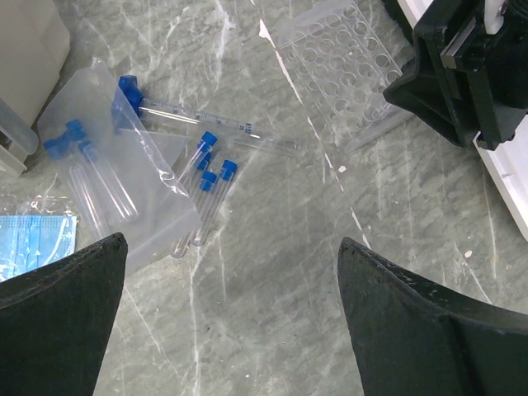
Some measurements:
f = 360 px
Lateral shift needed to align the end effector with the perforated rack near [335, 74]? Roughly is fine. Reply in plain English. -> 9cm to the right, roughly.
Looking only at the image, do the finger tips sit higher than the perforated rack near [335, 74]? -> No.
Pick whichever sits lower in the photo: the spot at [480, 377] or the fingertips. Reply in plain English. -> The spot at [480, 377] is lower in the photo.
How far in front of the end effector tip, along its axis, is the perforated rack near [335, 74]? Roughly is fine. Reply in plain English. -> 24cm from the fingertips.
